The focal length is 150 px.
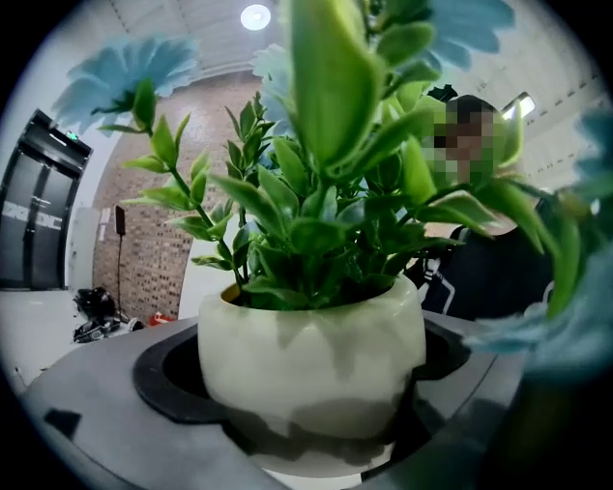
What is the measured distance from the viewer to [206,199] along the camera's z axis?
1691 millimetres

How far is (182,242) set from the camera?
5.215 ft

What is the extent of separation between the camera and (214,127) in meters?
1.838

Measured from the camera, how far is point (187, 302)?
1.373m

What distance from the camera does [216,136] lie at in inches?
71.47
